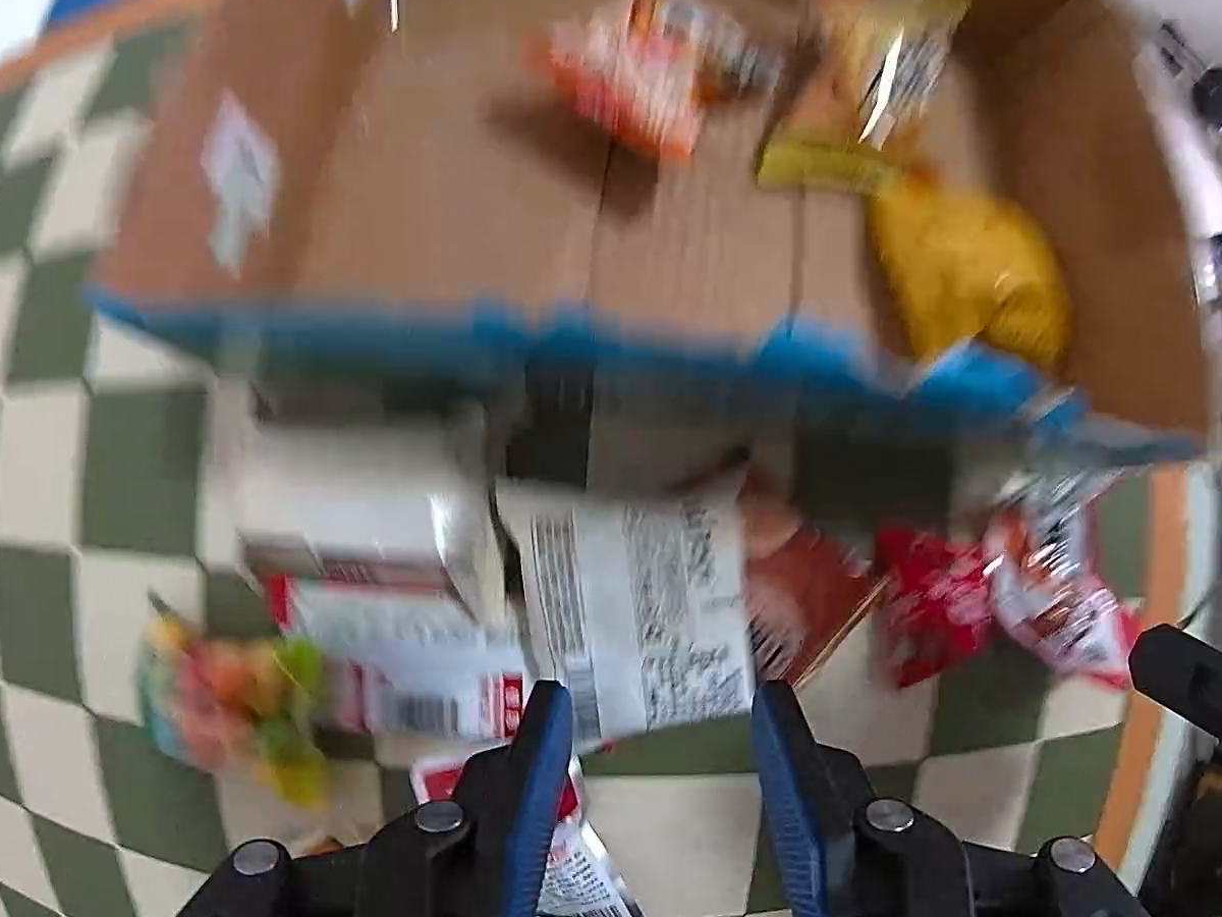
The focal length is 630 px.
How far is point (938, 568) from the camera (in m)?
0.24
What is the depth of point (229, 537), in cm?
19.9
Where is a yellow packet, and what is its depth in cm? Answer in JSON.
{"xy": [882, 22], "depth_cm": 17.7}
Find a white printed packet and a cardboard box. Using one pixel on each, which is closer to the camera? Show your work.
White printed packet: pixel (632, 593), depth ~ 22.2 cm
Cardboard box: pixel (360, 178), depth ~ 19.4 cm
Comparison: 19.4 < 22.2
Closer: cardboard box
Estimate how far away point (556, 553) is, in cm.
21.7
